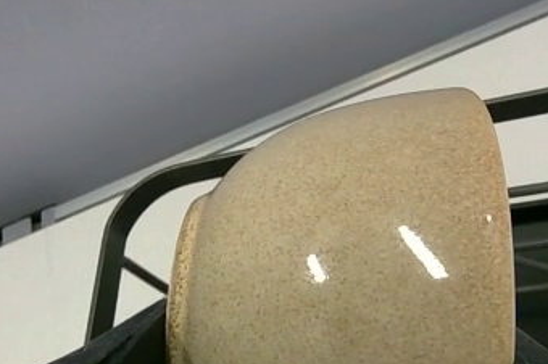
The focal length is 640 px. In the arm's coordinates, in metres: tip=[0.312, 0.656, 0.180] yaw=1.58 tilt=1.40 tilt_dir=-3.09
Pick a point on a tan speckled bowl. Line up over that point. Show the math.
Tan speckled bowl: at (345, 308)
Going straight down, the gripper lands at: (320, 317)
Gap right in the picture ≈ 0.016 m
Gap up in the picture ≈ -0.016 m
Picture right, in the arm's axes = (cos(yaw), sin(yaw)) = (cos(1.58), sin(1.58)) = (-0.009, 1.000)
Picture up, in the arm's axes = (-sin(yaw), cos(yaw)) = (-1.000, -0.009)
Move = gap right * picture right + gap up * picture up = 0.016 * (-0.009, 1.000) + (-0.016) * (-1.000, -0.009) = (0.016, 0.016) m
Goal = tip + move = (0.312, 0.656) + (0.016, 0.016) = (0.328, 0.672) m
Length of the move = sqrt(0.016^2 + 0.016^2) = 0.023 m
Already lined up (within 0.02 m)? 0.023 >= 0.02, so no
